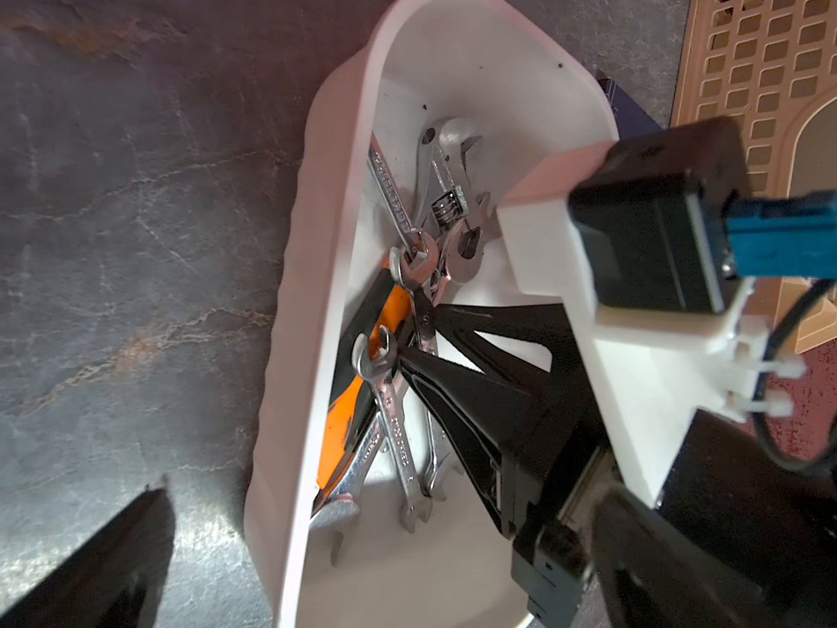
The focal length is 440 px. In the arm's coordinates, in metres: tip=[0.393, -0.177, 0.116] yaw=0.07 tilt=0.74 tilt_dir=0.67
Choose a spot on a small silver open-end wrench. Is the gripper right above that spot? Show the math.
Small silver open-end wrench: pixel (376, 370)
Where the gripper would land: (297, 436)
Error right in the image ≈ 0.063 m
Error up in the image ≈ -0.005 m, after correcting for the viewing angle (in raw pixels, the point is above the landing spot)
Image right, in the arm's axes = (cos(yaw), sin(yaw)) = (cos(0.07), sin(0.07)) = (0.998, 0.070)
Image up, in the arm's axes = (-sin(yaw), cos(yaw)) = (-0.070, 0.998)
Move = error right × image right + error up × image up = 0.063 × (0.998, 0.070) + (-0.005) × (-0.070, 0.998) = (0.063, -0.001) m
Goal = tip + move = (0.393, -0.177) + (0.063, -0.001) = (0.456, -0.178) m
Distance to move = √(0.063² + (-0.001)²) = 0.063 m
Lined up (within 0.02 m)? 0.063 ≥ 0.02, so no
